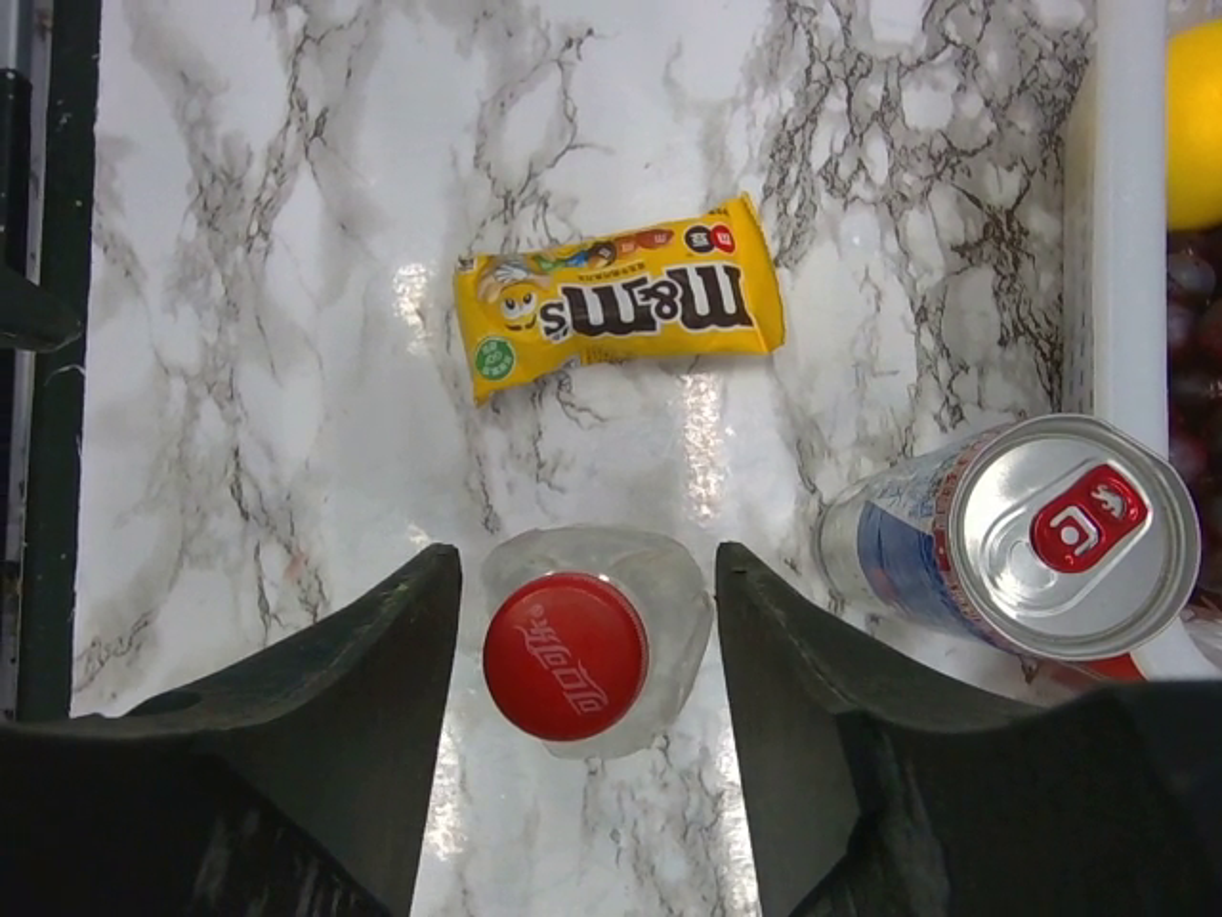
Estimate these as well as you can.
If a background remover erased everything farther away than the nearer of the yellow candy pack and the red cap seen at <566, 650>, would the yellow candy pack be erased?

yes

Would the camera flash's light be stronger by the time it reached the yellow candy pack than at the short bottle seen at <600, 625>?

no

